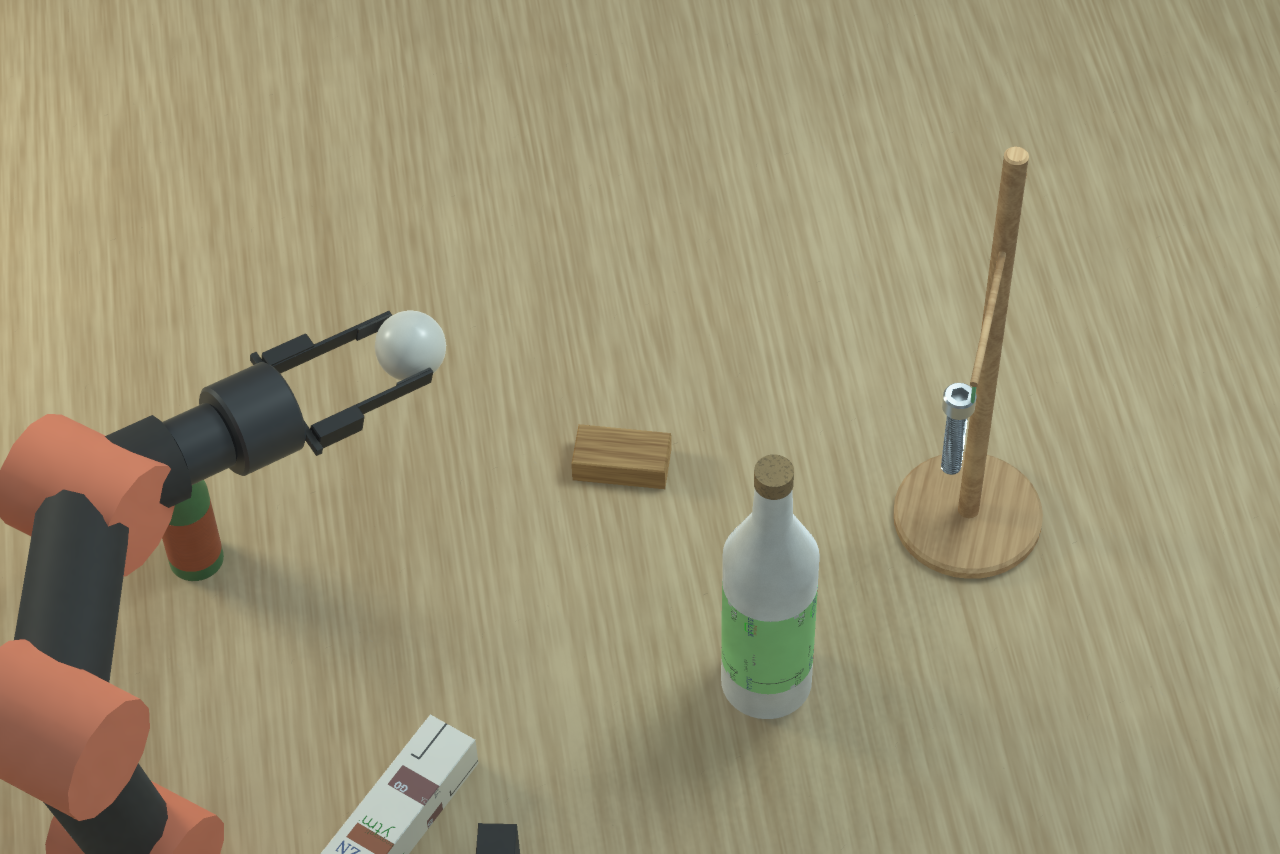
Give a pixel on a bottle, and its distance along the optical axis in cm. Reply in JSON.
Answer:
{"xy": [769, 600], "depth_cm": 216.8}

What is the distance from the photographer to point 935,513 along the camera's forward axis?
2.42 m

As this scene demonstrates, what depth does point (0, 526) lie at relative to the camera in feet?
8.01

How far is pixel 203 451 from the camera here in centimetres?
211.4

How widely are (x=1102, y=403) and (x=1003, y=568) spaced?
21.0 centimetres

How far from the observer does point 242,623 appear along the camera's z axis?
93.63 inches

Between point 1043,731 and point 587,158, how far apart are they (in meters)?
0.74

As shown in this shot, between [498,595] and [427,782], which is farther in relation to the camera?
[498,595]

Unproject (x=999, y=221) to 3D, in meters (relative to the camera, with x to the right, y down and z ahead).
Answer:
(0.271, -0.155, 2.102)

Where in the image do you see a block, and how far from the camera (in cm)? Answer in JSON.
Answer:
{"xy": [621, 456], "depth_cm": 244.2}

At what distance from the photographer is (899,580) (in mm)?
2393

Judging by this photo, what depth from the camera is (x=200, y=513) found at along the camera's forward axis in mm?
2337

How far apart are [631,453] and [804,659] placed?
0.928 ft

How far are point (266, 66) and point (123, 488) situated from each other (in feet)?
2.71

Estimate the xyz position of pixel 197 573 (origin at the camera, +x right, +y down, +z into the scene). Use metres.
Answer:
(-0.380, 0.126, 2.396)

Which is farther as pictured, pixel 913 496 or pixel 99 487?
pixel 913 496

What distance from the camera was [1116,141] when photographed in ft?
8.82

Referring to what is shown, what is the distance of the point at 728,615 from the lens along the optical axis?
222.1 centimetres

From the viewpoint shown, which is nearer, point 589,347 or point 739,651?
point 739,651
